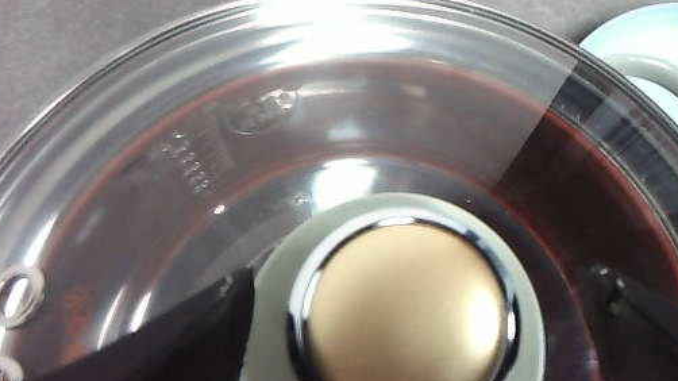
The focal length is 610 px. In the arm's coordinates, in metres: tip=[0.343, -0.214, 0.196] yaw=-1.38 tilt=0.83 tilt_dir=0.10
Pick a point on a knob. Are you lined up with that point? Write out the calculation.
Knob: at (407, 327)
Going straight down, the gripper lands at: (420, 285)
Error right in the picture ≈ -0.003 m
Error up in the picture ≈ -0.011 m
Picture right, in the arm's axes = (cos(yaw), sin(yaw)) = (cos(-1.38), sin(-1.38)) = (0.190, -0.982)
Picture up, in the arm's axes = (-sin(yaw), cos(yaw)) = (0.982, 0.190)
Move = error right * picture right + error up * picture up = -0.003 * (0.190, -0.982) + (-0.011) * (0.982, 0.190) = (-0.011, 0.001) m
New position = tip + move = (0.343, -0.214) + (-0.011, 0.001) = (0.332, -0.213) m
Distance to move = sqrt((-0.011)^2 + 0.001^2) = 0.011 m
Lined up (within 0.02 m)? 0.011 < 0.02, so yes
